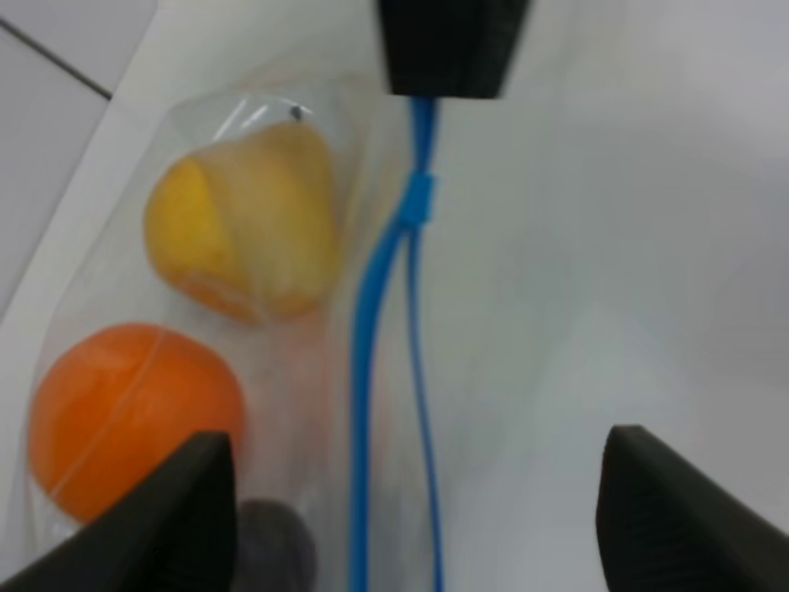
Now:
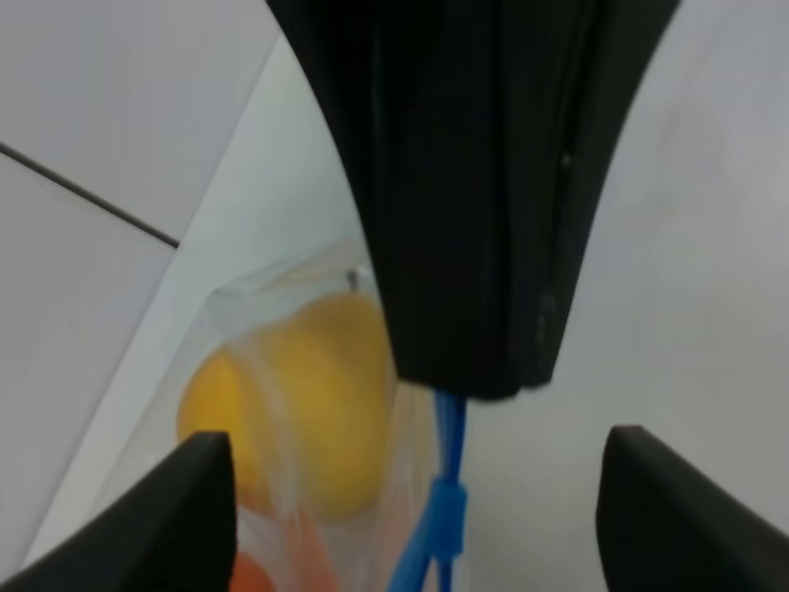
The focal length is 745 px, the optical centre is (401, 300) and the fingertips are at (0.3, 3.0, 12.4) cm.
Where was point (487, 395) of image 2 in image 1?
[458, 92]
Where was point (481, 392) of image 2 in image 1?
[453, 89]
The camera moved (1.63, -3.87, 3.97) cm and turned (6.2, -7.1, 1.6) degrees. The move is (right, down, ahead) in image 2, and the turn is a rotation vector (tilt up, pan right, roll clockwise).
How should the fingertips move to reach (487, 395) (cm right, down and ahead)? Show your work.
Match in image 1: (458, 92)
Lens distortion: small
With the camera's turn undone = (458, 92) rotated by (-6.2, 7.1, -1.6) degrees = (545, 171)
Shift in y = 171 - 395 = -224 px
Pixels from centre = 171 - 300 = -129 px
Depth = (focal length * move down - pixels from centre * move ahead) / shift = (745 * (-3.87) - (-129) * 3.97) / (-224) = (-2883.15 - (-512.13)) / (-224) = -2371.02 / (-224) = 10.6 cm
Right of the camera = (x - centre x) * depth / focal length = (487 - 401) * 10.6 / 745 = 1.2 cm
Down from the camera = (y - centre y) * depth / focal length = (395 - 300) * 10.6 / 745 = 1.4 cm
From the fingertips = (right, down, depth) - fingertips = (1.2, 1.4, 10.6) - (0.3, 3.0, 12.4) = (0.9, -1.6, -1.8) cm
If I closed now, would that point be between the fingertips? no
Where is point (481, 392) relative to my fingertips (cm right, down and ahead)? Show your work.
Match in image 1: (453, 89)
Lens distortion: small
With the camera's turn undone = (453, 89) rotated by (-6.2, 7.1, -1.6) degrees = (540, 169)
Shift in y = 169 - 392 = -223 px
Pixels from centre = 169 - 300 = -131 px
Depth = (focal length * move down - pixels from centre * move ahead) / shift = (745 * (-3.87) - (-131) * 3.97) / (-223) = (-2883.15 - (-520.07)) / (-223) = -2363.08 / (-223) = 10.6 cm
Right of the camera = (x - centre x) * depth / focal length = (481 - 401) * 10.6 / 745 = 1.1 cm
Down from the camera = (y - centre y) * depth / focal length = (392 - 300) * 10.6 / 745 = 1.3 cm
From the fingertips = (right, down, depth) - fingertips = (1.1, 1.3, 10.6) - (0.3, 3.0, 12.4) = (0.8, -1.7, -1.8) cm
If I closed now, would that point be between the fingertips? no
